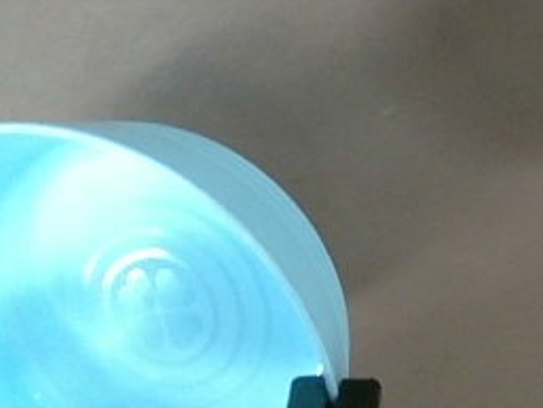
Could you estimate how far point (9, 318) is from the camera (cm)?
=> 23.2
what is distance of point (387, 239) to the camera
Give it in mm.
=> 333
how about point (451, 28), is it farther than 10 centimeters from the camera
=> Yes.
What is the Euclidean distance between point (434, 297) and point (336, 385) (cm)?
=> 18.9
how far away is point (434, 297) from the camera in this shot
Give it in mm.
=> 338
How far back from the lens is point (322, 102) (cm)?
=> 31.4
